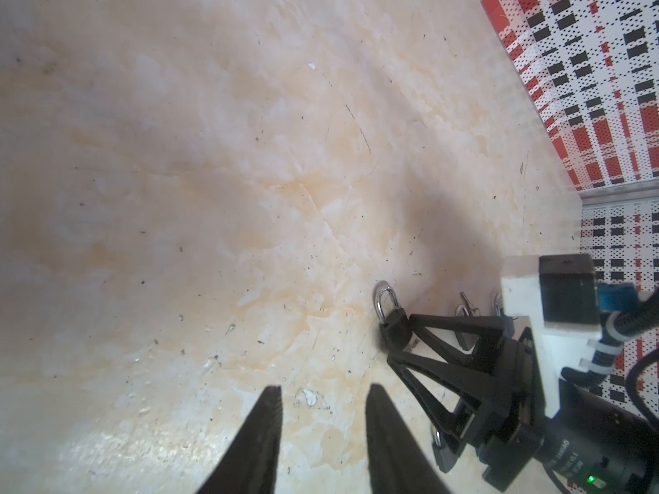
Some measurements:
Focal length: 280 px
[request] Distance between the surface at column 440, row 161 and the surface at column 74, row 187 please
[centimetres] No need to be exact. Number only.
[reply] 34
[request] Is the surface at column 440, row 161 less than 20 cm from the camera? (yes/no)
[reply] no
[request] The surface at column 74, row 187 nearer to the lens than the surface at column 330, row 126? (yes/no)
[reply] yes
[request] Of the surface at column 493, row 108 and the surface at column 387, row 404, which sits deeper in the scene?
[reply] surface at column 493, row 108
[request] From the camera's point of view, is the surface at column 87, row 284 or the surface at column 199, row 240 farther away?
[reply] surface at column 199, row 240
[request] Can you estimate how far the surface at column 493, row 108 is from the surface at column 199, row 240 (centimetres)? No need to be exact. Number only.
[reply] 47
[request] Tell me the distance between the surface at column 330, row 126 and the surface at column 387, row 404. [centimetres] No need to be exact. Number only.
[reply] 21
